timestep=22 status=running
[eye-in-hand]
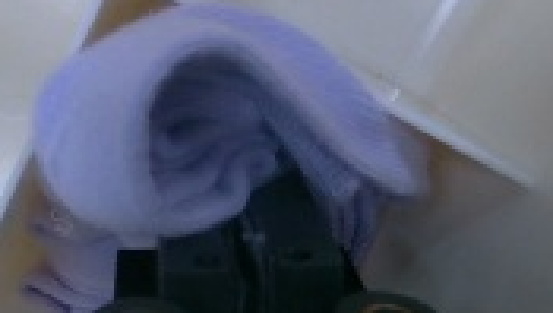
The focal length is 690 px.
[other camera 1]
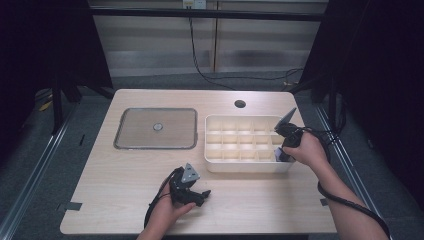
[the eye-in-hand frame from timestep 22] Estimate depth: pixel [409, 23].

129 mm

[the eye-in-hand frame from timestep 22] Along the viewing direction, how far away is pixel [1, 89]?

128 mm

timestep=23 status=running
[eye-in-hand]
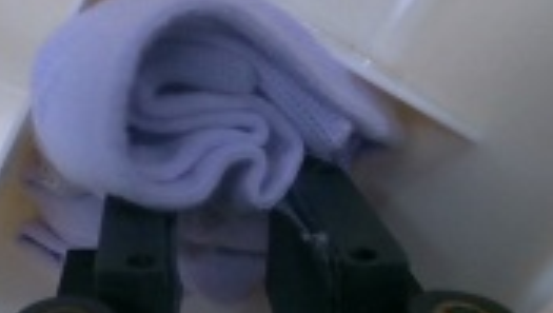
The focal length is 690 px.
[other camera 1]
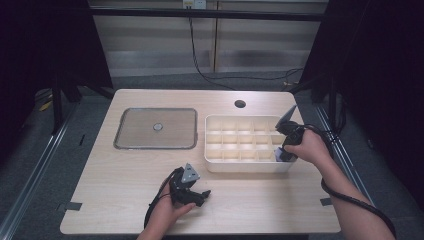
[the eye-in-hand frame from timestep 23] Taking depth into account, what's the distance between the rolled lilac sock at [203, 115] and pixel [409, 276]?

35 mm

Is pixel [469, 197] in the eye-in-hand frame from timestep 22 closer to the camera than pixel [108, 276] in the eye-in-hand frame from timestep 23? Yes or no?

No

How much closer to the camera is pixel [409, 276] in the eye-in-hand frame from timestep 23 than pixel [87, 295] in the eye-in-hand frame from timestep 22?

31 mm

